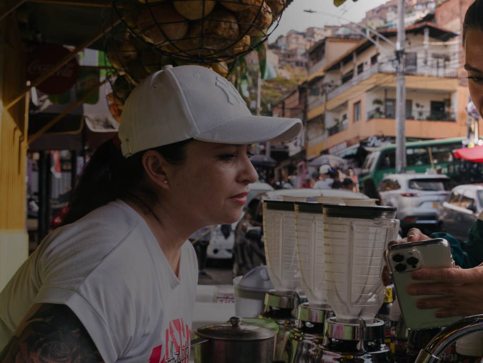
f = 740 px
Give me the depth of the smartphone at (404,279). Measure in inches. The camera is 41.5 inches from the smartphone at (404,279).
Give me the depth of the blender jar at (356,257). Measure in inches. The camera is 48.5 inches from the blender jar at (356,257).
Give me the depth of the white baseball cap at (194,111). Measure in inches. The camera is 47.9 inches from the white baseball cap at (194,111).
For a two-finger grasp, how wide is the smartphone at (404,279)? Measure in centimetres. 8.9 centimetres wide.
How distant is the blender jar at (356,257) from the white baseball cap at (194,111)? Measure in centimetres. Around 35.9 centimetres, point to point.
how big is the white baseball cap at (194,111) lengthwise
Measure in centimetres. Somewhere around 29.1 centimetres.
